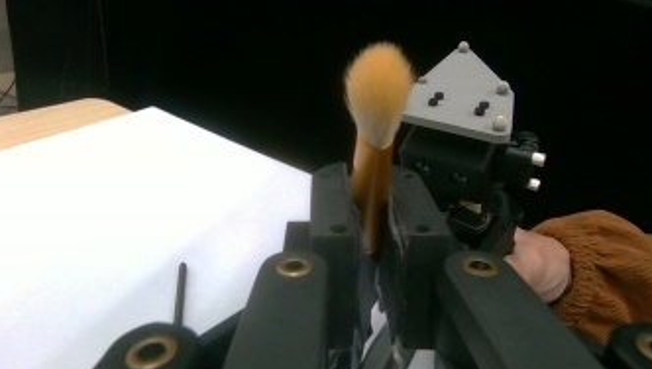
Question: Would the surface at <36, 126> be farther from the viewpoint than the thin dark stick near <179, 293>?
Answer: yes

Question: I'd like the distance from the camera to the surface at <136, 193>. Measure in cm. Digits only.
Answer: 40.6

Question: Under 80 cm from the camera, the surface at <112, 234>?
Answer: yes

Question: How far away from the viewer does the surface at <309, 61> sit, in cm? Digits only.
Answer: 111.4

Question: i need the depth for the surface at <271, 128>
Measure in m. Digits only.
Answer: 1.233

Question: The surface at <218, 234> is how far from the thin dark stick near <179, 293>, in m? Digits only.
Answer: 0.083

